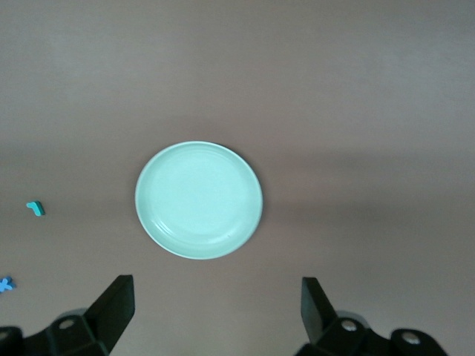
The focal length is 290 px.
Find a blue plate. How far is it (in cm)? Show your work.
Pixel: (198, 193)
Edges: (135, 200), (262, 200)
Size in pixels = 262 - 135 = 127 px
Physical size ≈ 20.0 cm
Depth = focal length · physical size / size in pixels = 290 · 20.0 / 127 = 45.7 cm
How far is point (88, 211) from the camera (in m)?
0.48
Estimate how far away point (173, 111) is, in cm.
44.0
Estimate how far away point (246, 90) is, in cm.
43.3
